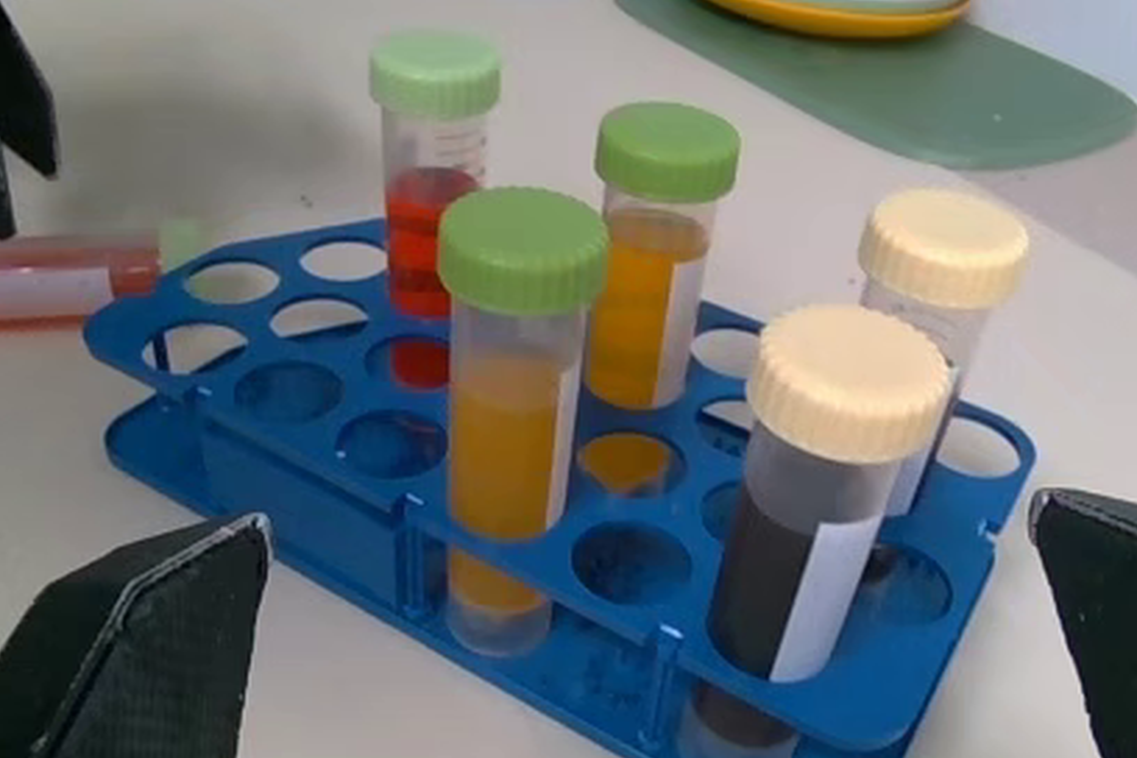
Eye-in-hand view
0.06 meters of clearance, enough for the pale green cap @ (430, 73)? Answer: Yep
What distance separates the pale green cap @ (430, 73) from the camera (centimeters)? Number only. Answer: 28.5
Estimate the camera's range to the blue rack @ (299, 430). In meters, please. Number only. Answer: 0.281
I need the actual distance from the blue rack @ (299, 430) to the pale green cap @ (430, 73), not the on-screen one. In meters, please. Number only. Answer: 0.097
